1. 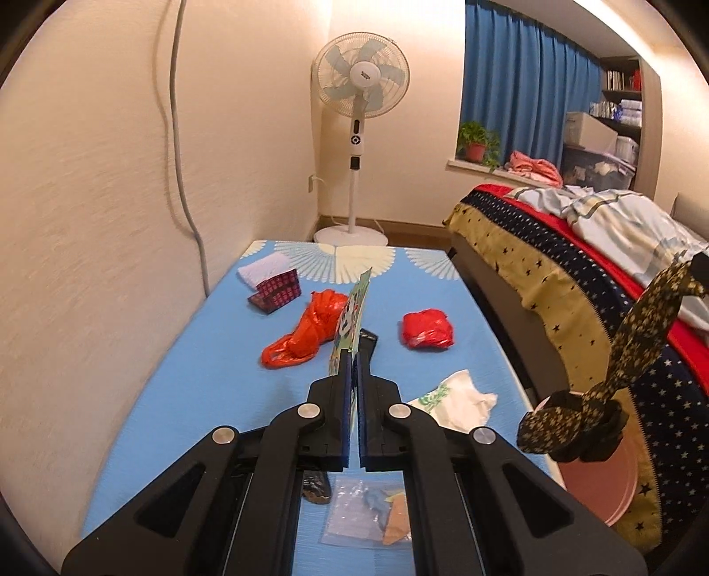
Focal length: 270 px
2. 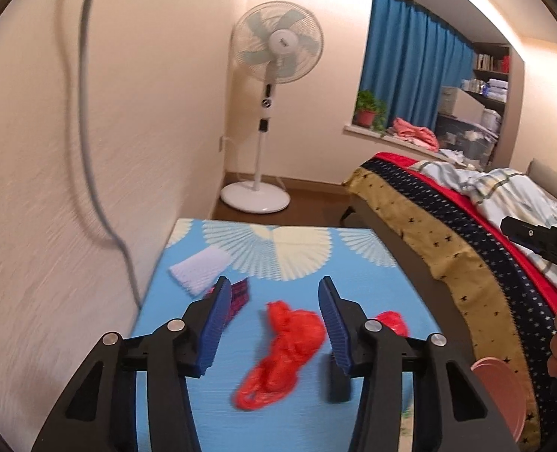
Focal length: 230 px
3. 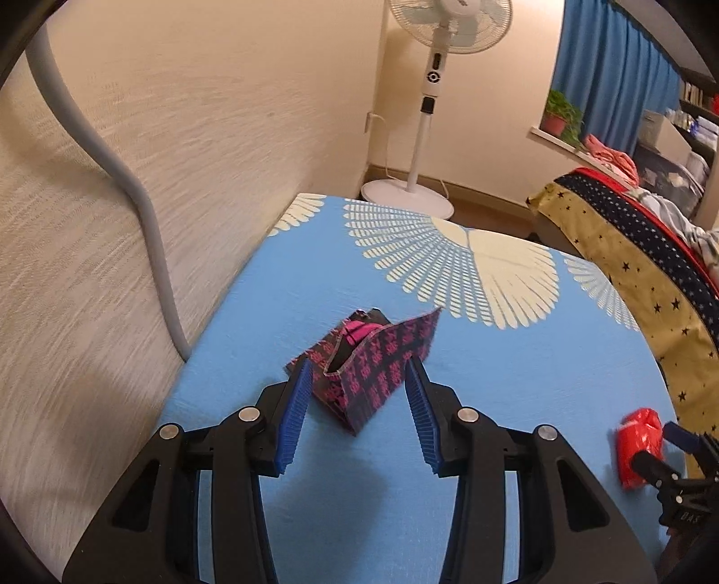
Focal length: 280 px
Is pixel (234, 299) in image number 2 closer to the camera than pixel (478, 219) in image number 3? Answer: Yes.
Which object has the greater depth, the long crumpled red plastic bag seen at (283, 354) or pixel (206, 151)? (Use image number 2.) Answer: Pixel (206, 151).
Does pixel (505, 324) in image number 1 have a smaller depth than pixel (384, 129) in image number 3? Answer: Yes.
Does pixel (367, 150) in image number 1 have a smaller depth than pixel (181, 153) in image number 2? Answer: No.
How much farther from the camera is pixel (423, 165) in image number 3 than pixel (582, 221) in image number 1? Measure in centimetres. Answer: 71.1 cm.
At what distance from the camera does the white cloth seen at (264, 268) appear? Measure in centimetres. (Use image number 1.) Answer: 46.8 cm.
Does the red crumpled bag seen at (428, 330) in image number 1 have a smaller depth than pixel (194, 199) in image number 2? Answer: Yes.
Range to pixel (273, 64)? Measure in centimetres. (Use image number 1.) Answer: 49.6 cm.
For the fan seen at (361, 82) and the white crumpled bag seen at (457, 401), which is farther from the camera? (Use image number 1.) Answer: The fan.
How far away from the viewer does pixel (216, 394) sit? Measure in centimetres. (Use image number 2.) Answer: 19.7 cm.
